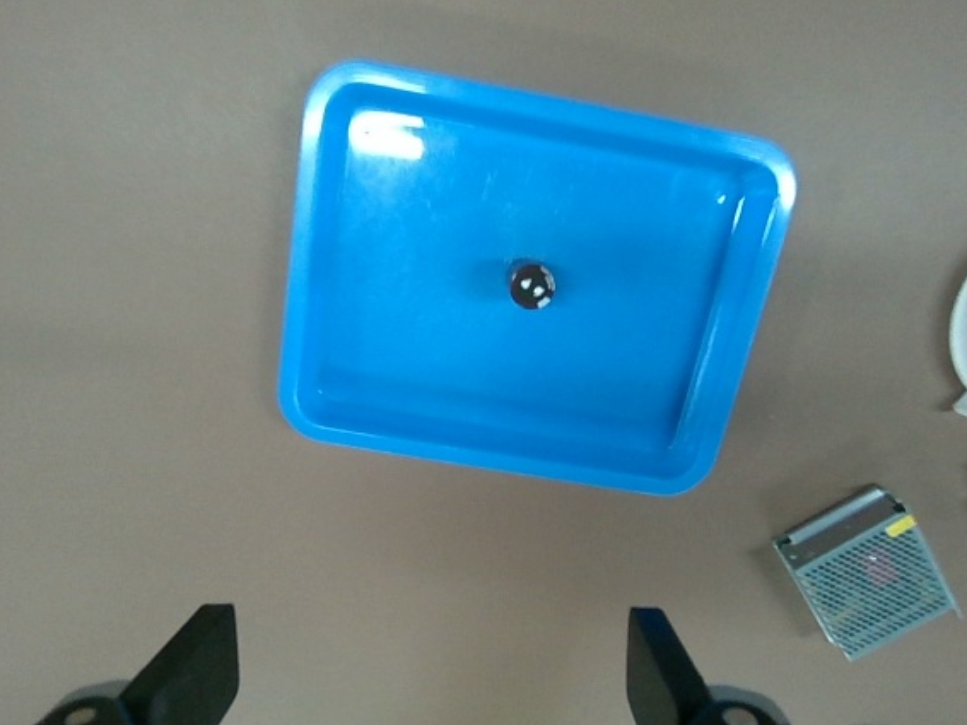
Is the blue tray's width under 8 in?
no
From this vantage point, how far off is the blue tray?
18.4 in
